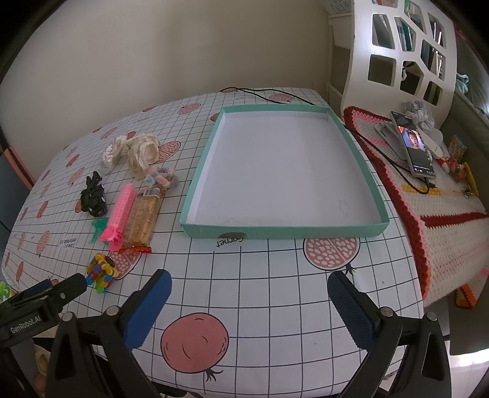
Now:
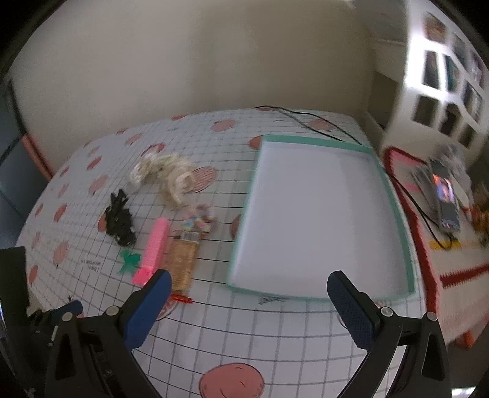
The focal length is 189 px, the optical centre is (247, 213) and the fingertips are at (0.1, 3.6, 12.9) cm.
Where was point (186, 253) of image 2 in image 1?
[147, 206]
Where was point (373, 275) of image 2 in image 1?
[339, 212]
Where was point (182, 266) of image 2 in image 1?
[142, 218]
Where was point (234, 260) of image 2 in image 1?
[189, 203]
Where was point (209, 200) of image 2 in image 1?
[172, 165]
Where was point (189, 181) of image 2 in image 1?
[154, 152]
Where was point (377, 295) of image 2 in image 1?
[347, 229]
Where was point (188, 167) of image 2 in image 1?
[151, 137]
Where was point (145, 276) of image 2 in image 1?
[110, 233]
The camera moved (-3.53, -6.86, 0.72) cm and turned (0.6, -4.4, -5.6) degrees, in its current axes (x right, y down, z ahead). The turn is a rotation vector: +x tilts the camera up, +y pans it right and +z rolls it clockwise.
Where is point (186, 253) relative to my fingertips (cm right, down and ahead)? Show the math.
In image 1: (147, 206)
Lens distortion: too large to triangulate
Depth by eye ≈ 22.1 cm
Right of the camera ≈ -7.5 cm
Down from the camera ≈ 4.9 cm
Offset = (right, down, depth) - fingertips = (-7.5, 4.9, 22.1) - (0.1, 3.6, 12.9) = (-7.6, 1.3, 9.2) cm
Is that point where the fingertips would close? no
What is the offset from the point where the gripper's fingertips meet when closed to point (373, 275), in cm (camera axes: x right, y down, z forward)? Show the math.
In image 1: (339, 212)
Lens distortion: too large to triangulate
Depth by eye ≈ 19.6 cm
Right of the camera ≈ 16.3 cm
Down from the camera ≈ 8.0 cm
Offset = (right, down, depth) - fingertips = (16.3, 8.0, 19.6) - (0.1, 3.6, 12.9) = (16.2, 4.4, 6.7) cm
Is that point where the fingertips would close? no
